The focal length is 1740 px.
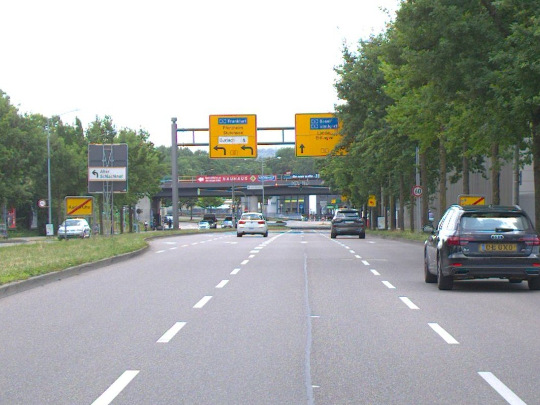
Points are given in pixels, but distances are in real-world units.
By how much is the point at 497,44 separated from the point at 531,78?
174 centimetres

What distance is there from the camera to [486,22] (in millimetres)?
41653

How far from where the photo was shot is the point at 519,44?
41.9m

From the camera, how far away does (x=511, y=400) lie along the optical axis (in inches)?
510

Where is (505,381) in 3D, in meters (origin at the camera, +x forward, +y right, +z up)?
(14.32, 1.95, -1.47)

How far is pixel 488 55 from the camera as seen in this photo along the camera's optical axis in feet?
138

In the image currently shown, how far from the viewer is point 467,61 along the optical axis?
1673 inches

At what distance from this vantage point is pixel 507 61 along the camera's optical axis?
43172 mm

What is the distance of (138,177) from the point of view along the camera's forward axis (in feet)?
235

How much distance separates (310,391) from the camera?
1359cm

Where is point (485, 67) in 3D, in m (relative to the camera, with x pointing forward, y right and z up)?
(41.65, 5.18, 3.22)

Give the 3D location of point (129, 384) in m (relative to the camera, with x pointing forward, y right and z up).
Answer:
(13.98, -1.13, -1.45)

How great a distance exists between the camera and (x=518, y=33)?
42.6 m
